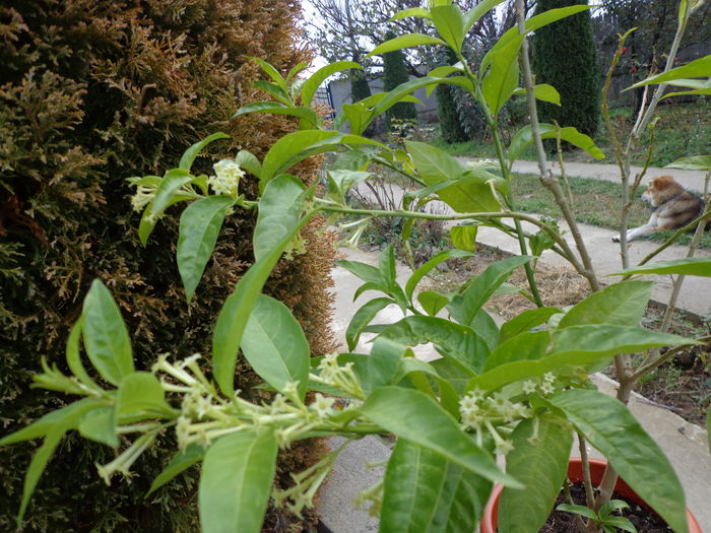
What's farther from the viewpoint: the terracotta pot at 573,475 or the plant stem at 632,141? the terracotta pot
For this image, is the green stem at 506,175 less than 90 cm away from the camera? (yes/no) yes
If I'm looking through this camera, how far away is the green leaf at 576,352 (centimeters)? ~39.7 cm
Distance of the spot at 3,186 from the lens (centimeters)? ~72.4 cm
